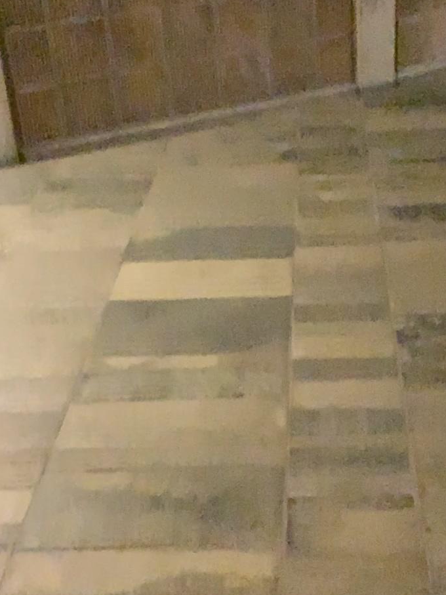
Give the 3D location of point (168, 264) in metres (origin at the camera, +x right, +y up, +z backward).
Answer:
(-0.19, 0.11, -3.61)

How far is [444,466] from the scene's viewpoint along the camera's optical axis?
252 cm

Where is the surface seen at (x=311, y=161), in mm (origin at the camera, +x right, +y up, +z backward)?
(370, 569, -4382)

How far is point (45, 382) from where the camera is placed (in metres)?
2.99

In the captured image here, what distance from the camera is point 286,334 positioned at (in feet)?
10.3

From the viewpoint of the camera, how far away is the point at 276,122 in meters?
4.86

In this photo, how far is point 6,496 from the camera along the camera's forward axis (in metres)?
2.56

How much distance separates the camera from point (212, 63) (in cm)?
486

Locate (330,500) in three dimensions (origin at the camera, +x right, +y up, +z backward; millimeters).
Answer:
(251, -474, -2443)

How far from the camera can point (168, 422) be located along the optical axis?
2779 millimetres

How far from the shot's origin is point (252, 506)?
2.45 meters

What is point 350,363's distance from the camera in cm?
297
